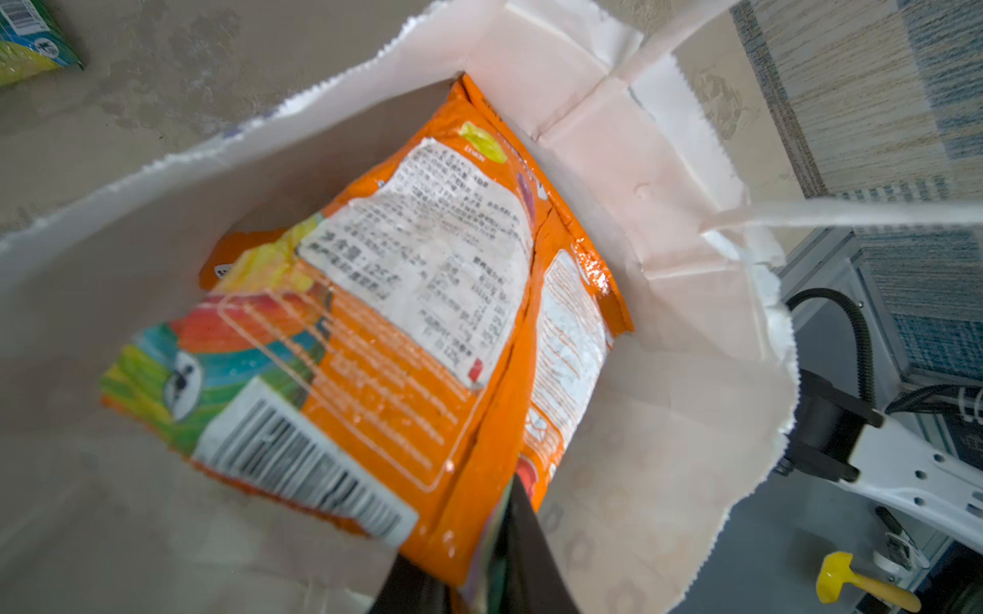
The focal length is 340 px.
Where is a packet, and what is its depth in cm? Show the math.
Location: (384, 361)
Endpoints: (282, 234), (500, 509)
Apparent size = √((500 − 282)² + (509 − 234)²) = 351 px
Actual size ≈ 7.0 cm
Distance = focal length × actual size ÷ apparent size = 340 × 7.0 ÷ 351 = 6.8 cm
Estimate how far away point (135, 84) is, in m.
0.277
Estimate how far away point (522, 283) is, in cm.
9.7
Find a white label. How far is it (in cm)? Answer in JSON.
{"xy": [425, 248], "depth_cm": 8.3}
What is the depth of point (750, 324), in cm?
12.3
